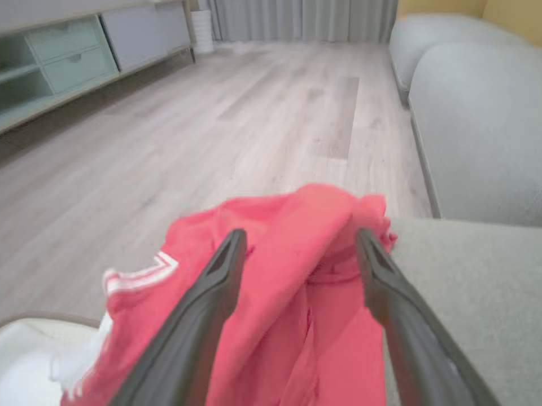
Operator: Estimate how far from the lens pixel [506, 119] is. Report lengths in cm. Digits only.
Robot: 52.0
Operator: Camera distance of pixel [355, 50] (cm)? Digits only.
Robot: 268.3
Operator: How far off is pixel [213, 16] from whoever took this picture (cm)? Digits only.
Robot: 332.5
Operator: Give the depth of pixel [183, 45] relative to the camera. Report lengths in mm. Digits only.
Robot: 2410
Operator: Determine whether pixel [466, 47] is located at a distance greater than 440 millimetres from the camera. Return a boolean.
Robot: true
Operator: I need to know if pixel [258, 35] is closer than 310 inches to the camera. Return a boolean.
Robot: true
